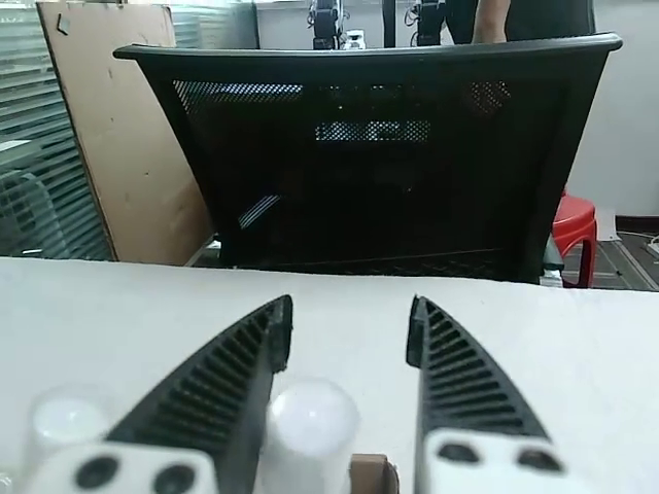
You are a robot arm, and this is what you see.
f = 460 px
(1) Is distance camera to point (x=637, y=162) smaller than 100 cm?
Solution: no
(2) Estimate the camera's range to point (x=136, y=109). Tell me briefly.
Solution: It's 107.8 cm away.
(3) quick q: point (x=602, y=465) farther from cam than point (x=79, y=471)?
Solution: yes
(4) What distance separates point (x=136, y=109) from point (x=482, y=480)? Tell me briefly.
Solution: Best guess: 117.9 cm.
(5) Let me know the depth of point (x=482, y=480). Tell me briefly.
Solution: That's 7.2 cm.
